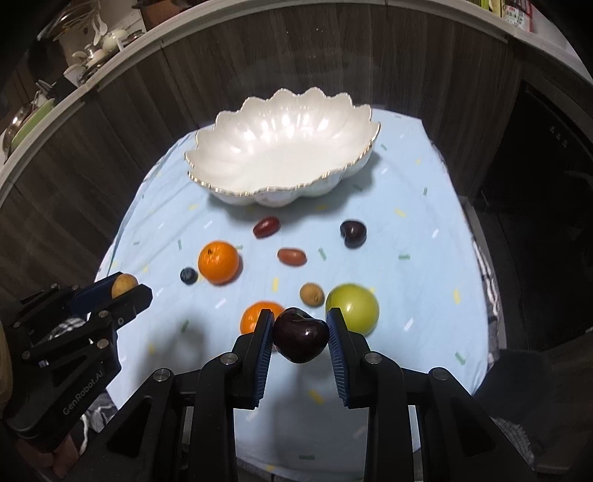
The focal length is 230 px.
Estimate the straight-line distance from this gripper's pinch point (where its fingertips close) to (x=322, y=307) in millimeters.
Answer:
93

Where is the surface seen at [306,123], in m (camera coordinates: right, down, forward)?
(0.012, -0.239, 0.367)

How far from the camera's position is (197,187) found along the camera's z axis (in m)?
0.344

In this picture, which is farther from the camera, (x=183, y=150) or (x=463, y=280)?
(x=183, y=150)

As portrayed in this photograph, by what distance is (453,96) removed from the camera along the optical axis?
416 mm

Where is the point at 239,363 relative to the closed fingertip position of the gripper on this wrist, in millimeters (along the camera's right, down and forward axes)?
(-22, 2, -56)

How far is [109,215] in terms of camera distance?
0.651m

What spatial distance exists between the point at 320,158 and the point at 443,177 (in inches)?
7.40

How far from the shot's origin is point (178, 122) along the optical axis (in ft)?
1.952

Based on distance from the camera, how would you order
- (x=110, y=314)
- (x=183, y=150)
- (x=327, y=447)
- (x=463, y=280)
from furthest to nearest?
1. (x=183, y=150)
2. (x=463, y=280)
3. (x=327, y=447)
4. (x=110, y=314)

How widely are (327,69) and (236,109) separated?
293 mm

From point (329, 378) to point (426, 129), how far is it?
70.9 cm

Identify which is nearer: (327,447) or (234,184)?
(327,447)

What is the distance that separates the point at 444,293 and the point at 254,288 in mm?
202

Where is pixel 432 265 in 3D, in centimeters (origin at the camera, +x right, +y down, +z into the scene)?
(14.3, 1.1, 21.8)

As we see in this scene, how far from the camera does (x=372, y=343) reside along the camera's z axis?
0.630 ft

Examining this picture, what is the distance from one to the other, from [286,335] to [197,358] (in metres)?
0.159

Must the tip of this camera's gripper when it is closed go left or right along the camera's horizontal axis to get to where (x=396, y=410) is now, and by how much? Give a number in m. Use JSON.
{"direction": "right", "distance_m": 0.026}

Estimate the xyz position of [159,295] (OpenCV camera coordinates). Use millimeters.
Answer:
(-180, 51, 250)

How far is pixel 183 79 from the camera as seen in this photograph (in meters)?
0.456

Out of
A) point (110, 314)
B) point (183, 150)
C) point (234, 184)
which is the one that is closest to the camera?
point (110, 314)

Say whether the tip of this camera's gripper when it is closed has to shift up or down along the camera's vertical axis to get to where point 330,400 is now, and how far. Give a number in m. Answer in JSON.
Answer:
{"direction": "down", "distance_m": 0.092}

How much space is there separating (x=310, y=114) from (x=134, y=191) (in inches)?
33.17

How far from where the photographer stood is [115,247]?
0.302m

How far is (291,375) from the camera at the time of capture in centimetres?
18.9

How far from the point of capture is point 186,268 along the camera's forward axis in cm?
25.5

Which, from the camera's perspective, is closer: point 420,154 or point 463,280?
point 463,280
